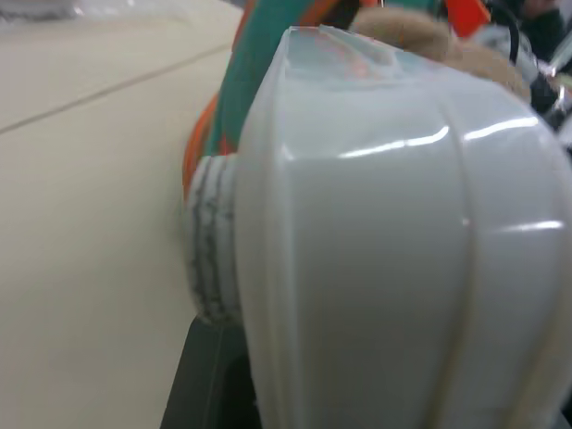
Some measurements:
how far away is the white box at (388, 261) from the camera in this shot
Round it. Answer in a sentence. The range from the camera to the white box at (388, 261) is 0.05 metres.
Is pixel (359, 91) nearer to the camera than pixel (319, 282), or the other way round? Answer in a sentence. Of pixel (319, 282) and pixel (359, 91), the shallower in depth is pixel (319, 282).
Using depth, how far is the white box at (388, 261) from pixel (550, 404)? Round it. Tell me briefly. Straight-line distance, the white box at (388, 261) to pixel (550, 404): 0.04 metres.
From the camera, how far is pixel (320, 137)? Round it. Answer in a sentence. The z-distance from the camera to pixel (320, 137) is 0.06 metres.
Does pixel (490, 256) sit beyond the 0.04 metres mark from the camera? Yes
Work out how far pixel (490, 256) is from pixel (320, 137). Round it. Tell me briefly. Straight-line distance, pixel (490, 256) to pixel (320, 137): 0.03 metres.
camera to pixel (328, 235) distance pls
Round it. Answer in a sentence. The estimated depth of pixel (328, 235) from the camera is 0.05 metres.
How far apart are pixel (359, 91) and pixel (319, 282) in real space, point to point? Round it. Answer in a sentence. The vector from pixel (359, 91) to pixel (319, 282) has a length of 0.04 metres.
